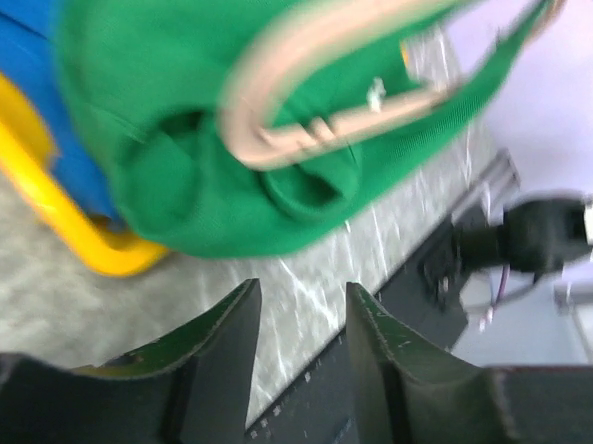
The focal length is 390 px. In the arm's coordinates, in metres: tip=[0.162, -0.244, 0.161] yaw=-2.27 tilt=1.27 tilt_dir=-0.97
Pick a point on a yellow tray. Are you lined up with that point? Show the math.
Yellow tray: pixel (112, 254)
Where the gripper would land, going straight down: (158, 316)
Error right in the picture ≈ -0.048 m
Error up in the picture ≈ 0.021 m
Picture right, in the arm's axes = (cos(yaw), sin(yaw)) = (cos(-2.27), sin(-2.27)) = (-0.644, -0.765)
Picture up, in the arm's axes = (-sin(yaw), cos(yaw)) = (0.765, -0.644)
Move = error right × picture right + error up × picture up = -0.048 × (-0.644, -0.765) + 0.021 × (0.765, -0.644) = (0.047, 0.023) m
Target = tip + move = (0.162, -0.244) + (0.047, 0.023) = (0.209, -0.221) m
Length of the move = √(0.047² + 0.023²) = 0.052 m
Lined up (within 0.02 m)? 0.052 ≥ 0.02, so no
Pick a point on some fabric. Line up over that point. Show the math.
Fabric: pixel (145, 65)
Where the gripper would land, going straight down: (158, 316)
Error right in the picture ≈ -0.052 m
Error up in the picture ≈ 0.118 m
Picture right, in the arm's axes = (cos(yaw), sin(yaw)) = (cos(-2.27), sin(-2.27)) = (-0.644, -0.765)
Picture up, in the arm's axes = (-sin(yaw), cos(yaw)) = (0.765, -0.644)
Move = error right × picture right + error up × picture up = -0.052 × (-0.644, -0.765) + 0.118 × (0.765, -0.644) = (0.124, -0.036) m
Target = tip + move = (0.162, -0.244) + (0.124, -0.036) = (0.286, -0.280) m
Length of the move = √(0.124² + (-0.036)²) = 0.129 m
Lined up before moving (within 0.02 m)? 0.129 ≥ 0.02, so no
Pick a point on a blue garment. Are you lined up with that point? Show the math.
Blue garment: pixel (25, 19)
Where the gripper would land, going straight down: (158, 316)
Error right in the picture ≈ -0.105 m
Error up in the picture ≈ 0.159 m
Picture right, in the arm's axes = (cos(yaw), sin(yaw)) = (cos(-2.27), sin(-2.27)) = (-0.644, -0.765)
Picture up, in the arm's axes = (-sin(yaw), cos(yaw)) = (0.765, -0.644)
Move = error right × picture right + error up × picture up = -0.105 × (-0.644, -0.765) + 0.159 × (0.765, -0.644) = (0.189, -0.022) m
Target = tip + move = (0.162, -0.244) + (0.189, -0.022) = (0.351, -0.266) m
Length of the move = √(0.189² + (-0.022)²) = 0.190 m
Lined up (within 0.02 m)? 0.190 ≥ 0.02, so no
